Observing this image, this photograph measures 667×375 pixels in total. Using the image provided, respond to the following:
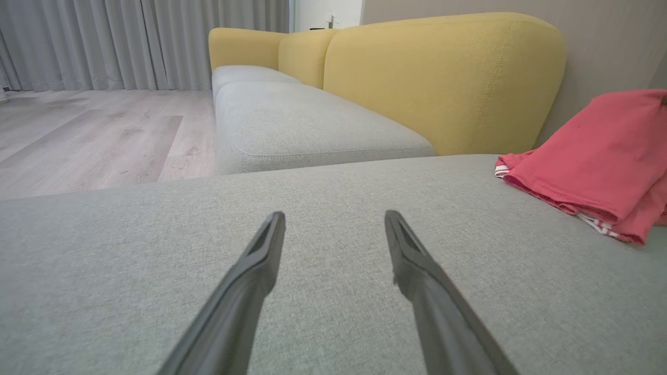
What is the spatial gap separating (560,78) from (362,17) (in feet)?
4.20

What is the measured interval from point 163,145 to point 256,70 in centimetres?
96.2

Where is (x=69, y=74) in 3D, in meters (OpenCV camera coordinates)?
(-2.630, -1.246, 2.372)

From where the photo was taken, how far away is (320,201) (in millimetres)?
270

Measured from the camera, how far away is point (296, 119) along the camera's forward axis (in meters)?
0.64

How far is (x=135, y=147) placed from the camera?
50.55 inches

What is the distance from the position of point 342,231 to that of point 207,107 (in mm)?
2387

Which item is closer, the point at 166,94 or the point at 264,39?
the point at 264,39

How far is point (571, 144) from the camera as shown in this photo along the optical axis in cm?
33.6

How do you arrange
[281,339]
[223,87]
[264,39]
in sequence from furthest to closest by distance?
[264,39] > [223,87] > [281,339]

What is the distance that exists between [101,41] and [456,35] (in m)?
3.30

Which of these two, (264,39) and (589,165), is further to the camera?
(264,39)

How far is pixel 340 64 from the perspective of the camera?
49.18 inches

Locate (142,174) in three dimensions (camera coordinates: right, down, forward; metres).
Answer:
(-0.797, -0.104, 1.041)

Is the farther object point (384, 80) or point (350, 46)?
point (350, 46)

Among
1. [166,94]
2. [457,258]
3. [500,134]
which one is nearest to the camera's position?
[457,258]

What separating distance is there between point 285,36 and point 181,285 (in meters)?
2.60

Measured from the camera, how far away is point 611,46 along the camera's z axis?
58.2cm

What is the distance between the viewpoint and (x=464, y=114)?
25.78 inches

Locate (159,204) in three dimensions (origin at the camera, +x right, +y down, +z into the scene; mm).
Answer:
(-172, 5, 248)

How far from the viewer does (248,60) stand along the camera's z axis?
2.27 metres

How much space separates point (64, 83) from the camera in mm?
2382

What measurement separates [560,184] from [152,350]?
0.46 meters
